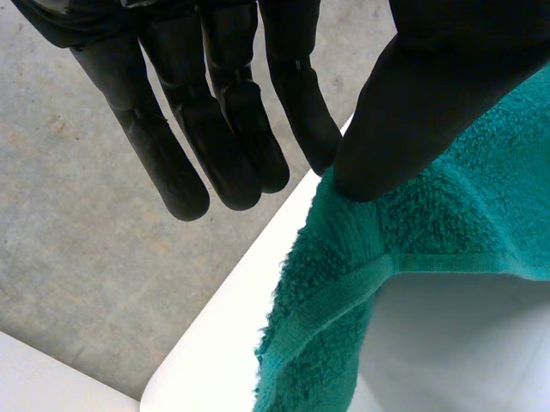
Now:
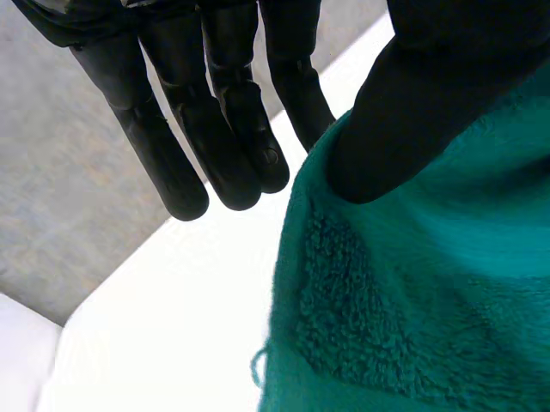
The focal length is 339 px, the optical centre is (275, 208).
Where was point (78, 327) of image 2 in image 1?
[155, 399]
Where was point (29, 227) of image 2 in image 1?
[101, 304]
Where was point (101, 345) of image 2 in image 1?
out of view
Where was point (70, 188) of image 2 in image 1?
[135, 261]
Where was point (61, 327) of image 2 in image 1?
[138, 402]
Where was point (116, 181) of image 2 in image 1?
[175, 249]
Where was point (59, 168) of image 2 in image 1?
[124, 244]
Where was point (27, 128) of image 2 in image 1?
[94, 212]
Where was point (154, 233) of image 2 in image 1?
[214, 294]
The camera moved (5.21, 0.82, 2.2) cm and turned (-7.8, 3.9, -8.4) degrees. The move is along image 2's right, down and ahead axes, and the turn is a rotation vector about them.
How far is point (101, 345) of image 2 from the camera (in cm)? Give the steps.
In image 1: out of view, so can't triangulate
Estimated depth ≈ 46.5 cm
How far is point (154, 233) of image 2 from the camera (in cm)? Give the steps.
In image 1: (214, 294)
Lens distortion: small
With the camera's turn undone = (214, 294) rotated by (7.8, -3.9, 8.4) degrees = (183, 236)
Shift in x = 183 - 154 = 29 px
Pixels from centre = 183 - 275 = -92 px
Depth = (focal length · move right - pixels from centre · move ahead) / shift = (339 · 5.21 - (-92) · 2.2) / 29 = (1766.19 - (-202.4)) / 29 = 1968.59 / 29 = 67.9 cm
